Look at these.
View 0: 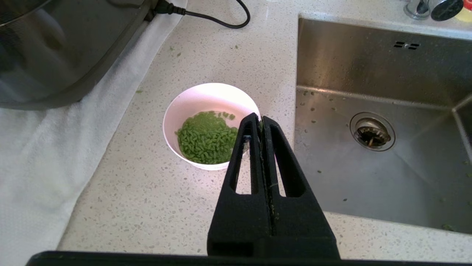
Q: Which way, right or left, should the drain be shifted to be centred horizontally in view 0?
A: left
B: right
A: A
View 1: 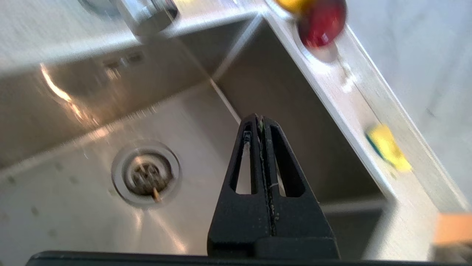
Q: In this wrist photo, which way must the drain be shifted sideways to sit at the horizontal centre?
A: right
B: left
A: A
